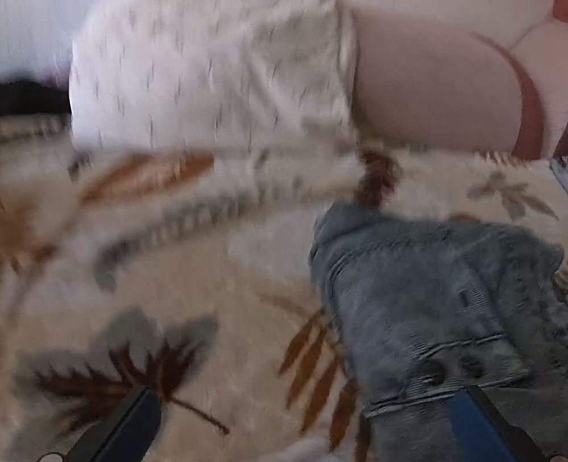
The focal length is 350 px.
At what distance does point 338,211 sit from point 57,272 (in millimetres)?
231

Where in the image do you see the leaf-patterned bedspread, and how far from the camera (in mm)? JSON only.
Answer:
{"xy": [172, 328], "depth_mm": 221}

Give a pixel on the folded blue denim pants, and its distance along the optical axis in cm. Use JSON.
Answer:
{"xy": [456, 328], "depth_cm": 16.7}

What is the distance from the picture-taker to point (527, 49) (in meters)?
0.63

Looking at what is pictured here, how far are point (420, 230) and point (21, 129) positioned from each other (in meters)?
0.53

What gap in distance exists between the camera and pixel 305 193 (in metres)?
0.36

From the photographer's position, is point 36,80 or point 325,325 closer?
point 325,325

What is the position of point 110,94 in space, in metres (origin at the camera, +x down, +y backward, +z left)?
(-0.175, -0.372, 0.211)

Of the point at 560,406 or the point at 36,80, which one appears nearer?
the point at 560,406

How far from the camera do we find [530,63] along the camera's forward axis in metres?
0.61

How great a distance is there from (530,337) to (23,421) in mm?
314

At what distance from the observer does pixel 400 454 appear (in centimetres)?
12.7

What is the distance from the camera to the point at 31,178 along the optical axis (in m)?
0.36

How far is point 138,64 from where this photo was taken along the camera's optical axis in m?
0.37

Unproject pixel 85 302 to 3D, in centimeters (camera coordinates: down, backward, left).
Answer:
(4.8, -22.8, 14.9)

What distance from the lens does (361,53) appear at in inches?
18.56

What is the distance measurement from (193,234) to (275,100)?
196 mm

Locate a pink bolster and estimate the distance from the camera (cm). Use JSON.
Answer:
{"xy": [436, 77], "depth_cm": 49.3}

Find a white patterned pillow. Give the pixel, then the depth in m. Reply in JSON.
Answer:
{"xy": [218, 64], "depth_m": 0.368}

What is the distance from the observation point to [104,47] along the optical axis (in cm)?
37.3

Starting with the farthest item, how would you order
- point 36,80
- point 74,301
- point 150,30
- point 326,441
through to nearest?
point 36,80 → point 150,30 → point 74,301 → point 326,441
